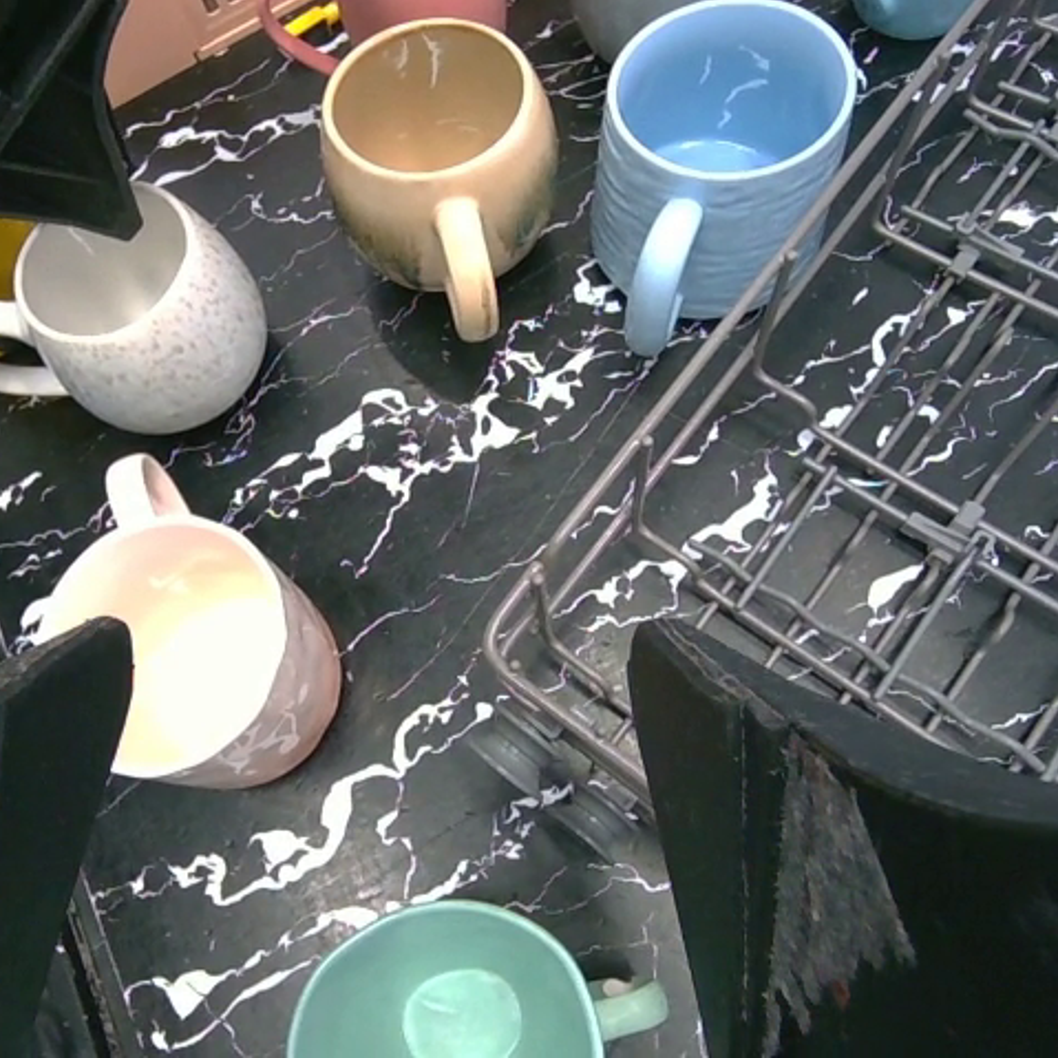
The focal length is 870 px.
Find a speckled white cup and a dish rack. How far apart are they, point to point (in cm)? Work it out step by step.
Speckled white cup: pixel (149, 330), depth ~ 33.7 cm
Dish rack: pixel (908, 540), depth ~ 34.1 cm
Offset across the image ~ 30.9 cm
Depth offset = 34.1 - 33.7 = 0.4 cm
Distance = sqrt(offset across the image**2 + depth offset**2) = sqrt(30.9**2 + 0.4**2) = 30.9 cm
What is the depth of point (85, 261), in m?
0.373
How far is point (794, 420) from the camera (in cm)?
36.7
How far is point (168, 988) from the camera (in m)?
0.331
